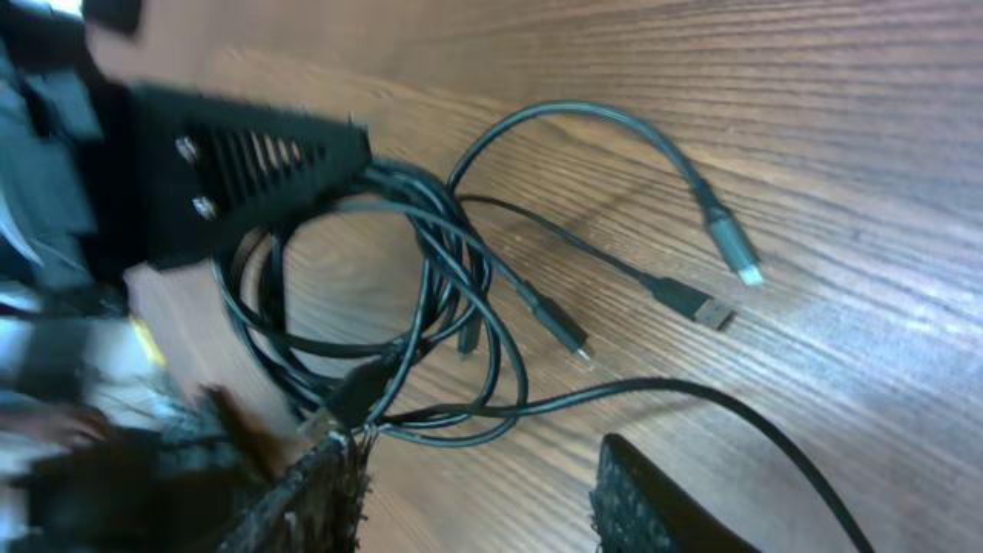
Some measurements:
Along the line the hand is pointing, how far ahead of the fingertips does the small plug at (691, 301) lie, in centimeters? 15.5 cm
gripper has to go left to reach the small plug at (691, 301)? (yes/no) no
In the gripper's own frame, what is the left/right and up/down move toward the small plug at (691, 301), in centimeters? 10.4 cm right, 4.8 cm down
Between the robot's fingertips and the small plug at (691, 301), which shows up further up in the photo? the small plug at (691, 301)
